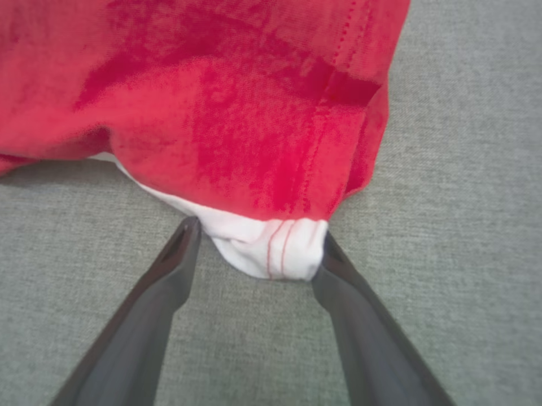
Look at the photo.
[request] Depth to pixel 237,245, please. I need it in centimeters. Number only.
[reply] 9.9
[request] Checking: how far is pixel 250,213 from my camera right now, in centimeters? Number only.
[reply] 10.0
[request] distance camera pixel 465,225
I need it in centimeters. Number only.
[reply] 10.8
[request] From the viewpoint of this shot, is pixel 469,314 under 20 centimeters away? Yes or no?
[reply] Yes.
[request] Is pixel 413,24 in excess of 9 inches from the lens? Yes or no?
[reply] No.
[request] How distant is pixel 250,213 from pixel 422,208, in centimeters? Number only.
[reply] 6.5
